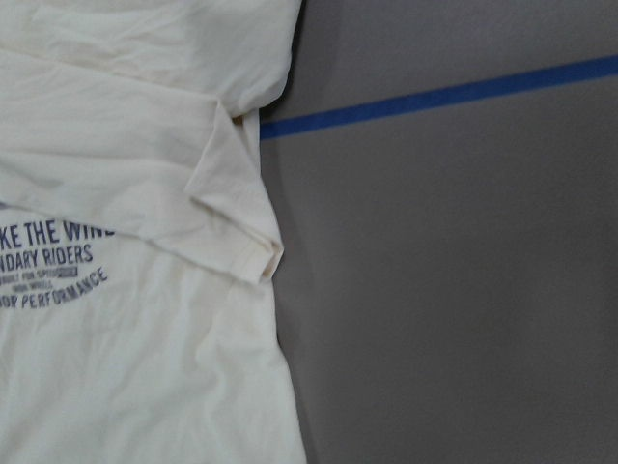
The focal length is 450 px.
The point at (x=336, y=18) and the point at (x=79, y=53): distance? Measure in centimeters. Digits only. 17.7
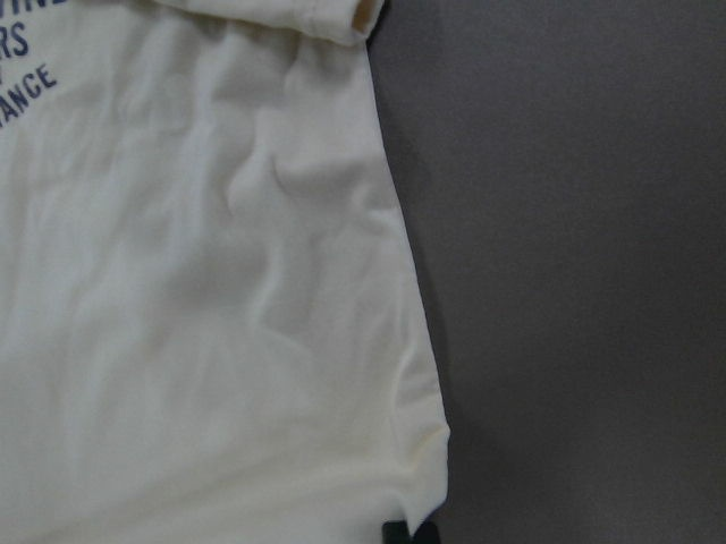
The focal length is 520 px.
The point at (x=177, y=291) and the point at (x=508, y=448): distance? Measure in centimeters. Digits only. 13.0
